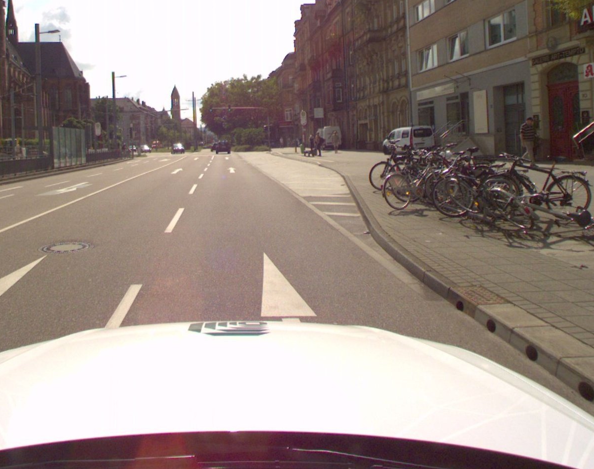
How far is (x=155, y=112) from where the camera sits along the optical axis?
54.8 meters

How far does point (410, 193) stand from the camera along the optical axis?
9.80m

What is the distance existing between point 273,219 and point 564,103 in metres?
16.8

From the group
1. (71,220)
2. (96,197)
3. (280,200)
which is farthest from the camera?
(96,197)

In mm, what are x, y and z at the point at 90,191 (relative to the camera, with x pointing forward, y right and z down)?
(14783, -6700, -1315)

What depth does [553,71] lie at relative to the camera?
21.4m

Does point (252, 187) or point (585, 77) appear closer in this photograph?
point (252, 187)

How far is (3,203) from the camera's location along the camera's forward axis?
40.8ft

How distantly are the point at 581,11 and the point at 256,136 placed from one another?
53.6 m

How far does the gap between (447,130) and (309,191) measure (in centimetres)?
1943

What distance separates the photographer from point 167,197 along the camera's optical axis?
509 inches

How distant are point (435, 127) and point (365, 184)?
66.7ft

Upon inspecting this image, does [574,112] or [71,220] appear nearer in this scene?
[71,220]

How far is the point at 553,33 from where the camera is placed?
2021cm

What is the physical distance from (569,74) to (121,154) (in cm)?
4003

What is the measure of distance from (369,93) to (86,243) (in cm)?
3930

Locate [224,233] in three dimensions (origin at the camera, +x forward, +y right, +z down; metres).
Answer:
(7.96, -1.22, -0.02)

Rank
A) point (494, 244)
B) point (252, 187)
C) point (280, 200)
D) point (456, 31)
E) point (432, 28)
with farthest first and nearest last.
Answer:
1. point (432, 28)
2. point (456, 31)
3. point (252, 187)
4. point (280, 200)
5. point (494, 244)

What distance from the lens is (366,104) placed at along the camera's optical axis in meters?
45.3

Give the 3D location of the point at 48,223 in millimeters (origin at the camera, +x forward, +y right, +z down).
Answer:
(8711, -4756, -164)

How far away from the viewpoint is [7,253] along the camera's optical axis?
6.24m

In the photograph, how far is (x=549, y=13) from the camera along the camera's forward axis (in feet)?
66.7
